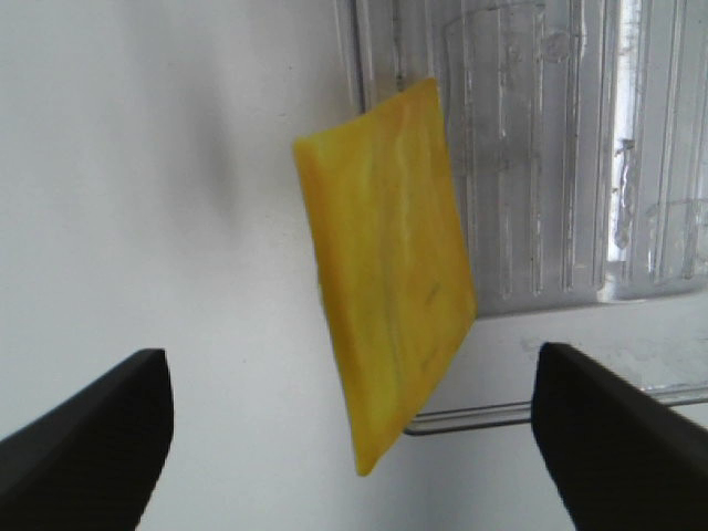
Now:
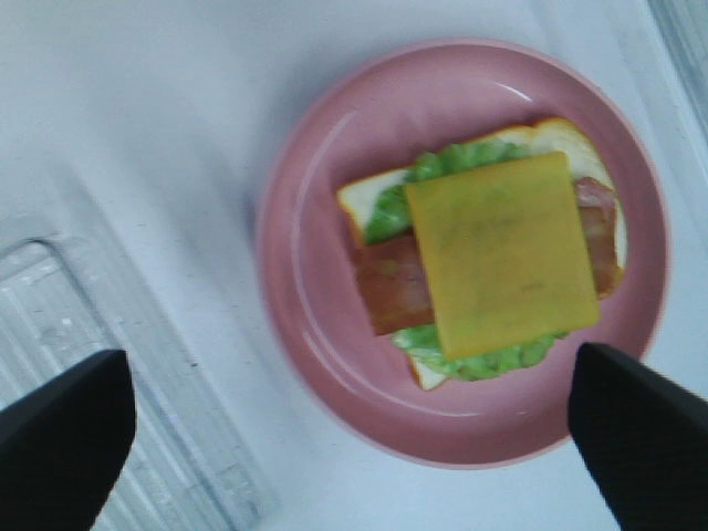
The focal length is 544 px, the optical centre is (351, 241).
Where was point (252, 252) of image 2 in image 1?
out of view
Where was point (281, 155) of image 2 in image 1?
out of view
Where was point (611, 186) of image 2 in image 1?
out of view
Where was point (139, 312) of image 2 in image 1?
out of view
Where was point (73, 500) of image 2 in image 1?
on the gripper
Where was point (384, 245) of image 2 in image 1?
out of view
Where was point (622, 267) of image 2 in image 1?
out of view
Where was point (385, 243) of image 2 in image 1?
out of view
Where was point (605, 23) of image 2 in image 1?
out of view
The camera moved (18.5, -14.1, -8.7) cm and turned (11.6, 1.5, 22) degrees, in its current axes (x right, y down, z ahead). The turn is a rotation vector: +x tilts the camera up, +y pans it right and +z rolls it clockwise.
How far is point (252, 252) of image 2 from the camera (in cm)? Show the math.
Match in image 1: out of view, so can't triangulate
Estimated depth ≈ 28.0 cm
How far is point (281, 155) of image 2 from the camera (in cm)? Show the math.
Match in image 1: out of view, so can't triangulate
Estimated depth ≈ 24.8 cm
